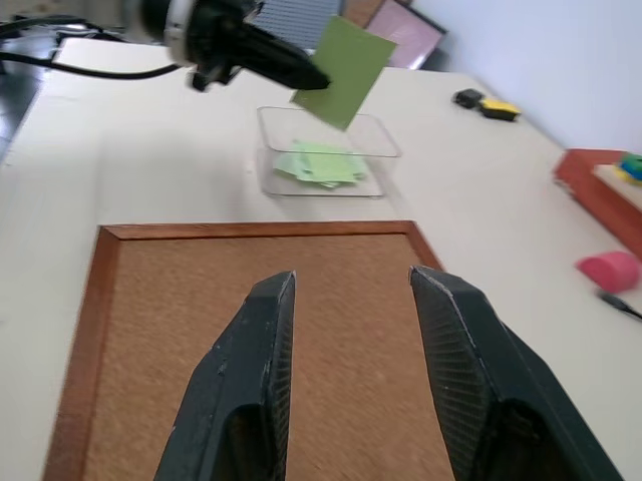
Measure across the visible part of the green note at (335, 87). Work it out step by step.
Actual span ≈ 7.3 cm
Endpoints: (320, 119), (364, 31)
Apparent span = √((364 - 320)² + (119 - 31)²) = 98 px
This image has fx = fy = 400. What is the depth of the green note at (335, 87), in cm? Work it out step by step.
Distance from the camera = focal length × actual span / apparent span = 400 × 7.3 / 98 = 29.8 cm
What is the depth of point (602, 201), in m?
0.490
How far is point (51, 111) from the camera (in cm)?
44.1
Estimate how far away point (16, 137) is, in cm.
39.6
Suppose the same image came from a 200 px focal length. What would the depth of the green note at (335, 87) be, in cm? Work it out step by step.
Distance from the camera = focal length × actual span / apparent span = 200 × 7.3 / 98 = 14.9 cm
